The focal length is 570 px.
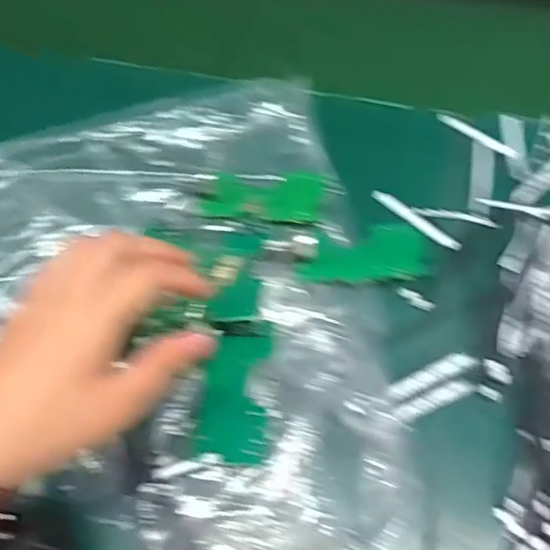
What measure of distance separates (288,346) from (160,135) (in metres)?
0.186

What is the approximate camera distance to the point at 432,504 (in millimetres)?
303

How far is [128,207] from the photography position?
399mm

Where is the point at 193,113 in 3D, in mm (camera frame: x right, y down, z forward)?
(-58, -115, 406)

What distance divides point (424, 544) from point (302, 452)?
0.248ft

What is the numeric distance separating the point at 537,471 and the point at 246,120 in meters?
0.288

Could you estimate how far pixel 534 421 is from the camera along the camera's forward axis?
1.032ft

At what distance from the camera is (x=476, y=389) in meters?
0.329

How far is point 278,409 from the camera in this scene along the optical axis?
32.4 centimetres

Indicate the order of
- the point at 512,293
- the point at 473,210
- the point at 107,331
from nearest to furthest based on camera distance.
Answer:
the point at 107,331
the point at 512,293
the point at 473,210

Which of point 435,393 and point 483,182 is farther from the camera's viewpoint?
point 483,182

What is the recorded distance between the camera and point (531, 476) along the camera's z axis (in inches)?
11.90

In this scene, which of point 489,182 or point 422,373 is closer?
point 422,373

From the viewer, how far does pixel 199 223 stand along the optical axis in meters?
0.389

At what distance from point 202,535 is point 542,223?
281mm

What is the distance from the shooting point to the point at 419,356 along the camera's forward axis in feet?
1.119

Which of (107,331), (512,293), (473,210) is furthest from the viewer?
(473,210)

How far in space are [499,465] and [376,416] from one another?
7.3 centimetres

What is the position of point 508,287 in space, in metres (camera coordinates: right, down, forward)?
(0.145, 0.008, 0.357)

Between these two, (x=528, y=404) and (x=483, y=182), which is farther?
(x=483, y=182)

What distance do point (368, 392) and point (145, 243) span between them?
5.88 inches

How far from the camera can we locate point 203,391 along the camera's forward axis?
1.067ft

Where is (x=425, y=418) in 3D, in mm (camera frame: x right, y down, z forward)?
(85, 81, 323)
